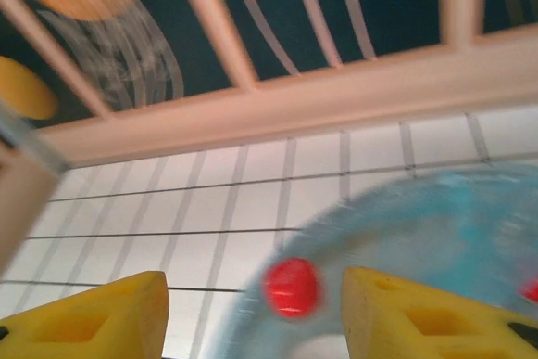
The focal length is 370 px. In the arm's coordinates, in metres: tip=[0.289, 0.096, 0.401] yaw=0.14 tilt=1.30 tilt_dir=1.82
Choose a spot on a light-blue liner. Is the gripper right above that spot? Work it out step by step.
Light-blue liner: pixel (449, 228)
Going straight down, the gripper lands: below the image
Offset right in the image ≈ 0.078 m
Offset up in the image ≈ 0.086 m
Image right, in the arm's axes = (cos(yaw), sin(yaw)) = (cos(0.14), sin(0.14)) = (0.990, 0.140)
Image up, in the arm's axes = (-sin(yaw), cos(yaw)) = (-0.140, 0.990)
Move = offset right × image right + offset up × image up = 0.078 × (0.990, 0.140) + 0.086 × (-0.140, 0.990) = (0.065, 0.096) m
Goal = tip + move = (0.289, 0.096) + (0.065, 0.096) = (0.354, 0.192) m
Distance to move = √(0.065² + 0.096²) = 0.116 m
Lined up (within 0.02 m)? 0.116 ≥ 0.02, so no
